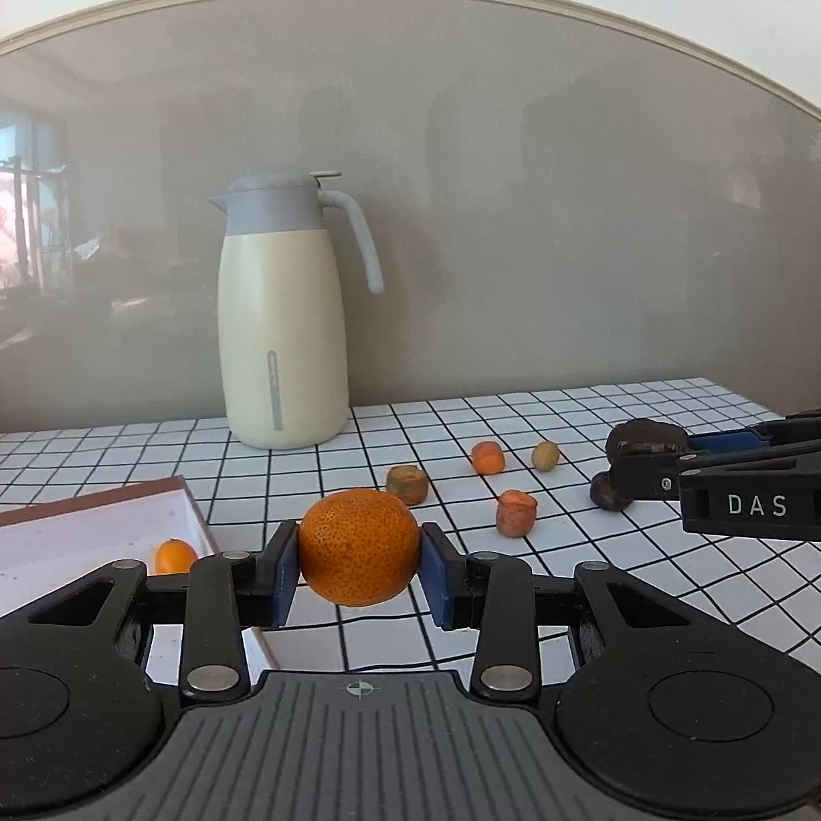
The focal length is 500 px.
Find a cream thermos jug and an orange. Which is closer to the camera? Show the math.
Cream thermos jug: pixel (280, 294), depth: about 45.5 cm
Orange: pixel (358, 538), depth: about 13.2 cm
Comparison: 13.2 < 45.5
Answer: orange
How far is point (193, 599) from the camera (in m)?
0.083
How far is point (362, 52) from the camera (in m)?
0.498
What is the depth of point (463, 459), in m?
0.472
